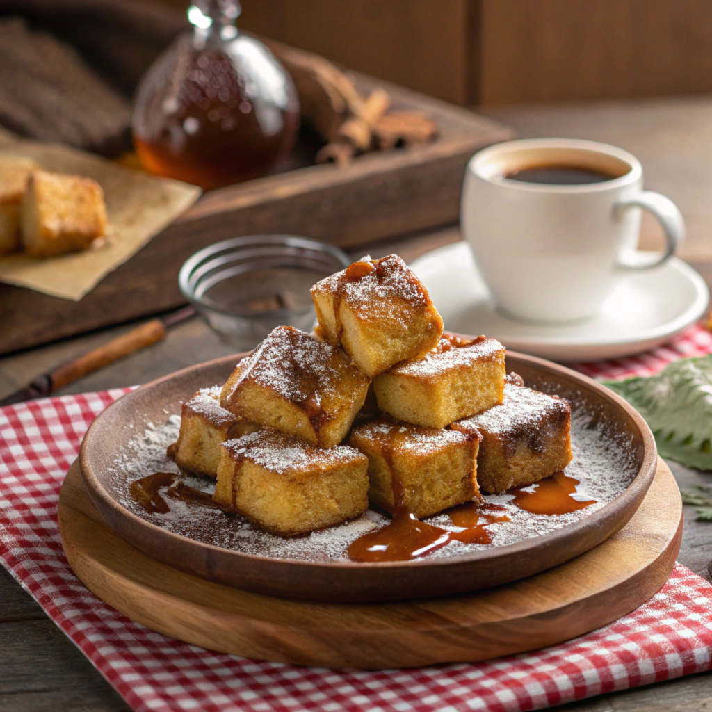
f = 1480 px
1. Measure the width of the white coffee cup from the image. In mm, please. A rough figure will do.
105
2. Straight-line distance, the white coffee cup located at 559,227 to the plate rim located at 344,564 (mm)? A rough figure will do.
361
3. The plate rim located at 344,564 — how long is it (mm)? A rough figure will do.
212
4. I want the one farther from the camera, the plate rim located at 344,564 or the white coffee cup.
white coffee cup
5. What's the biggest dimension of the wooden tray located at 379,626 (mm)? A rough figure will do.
212
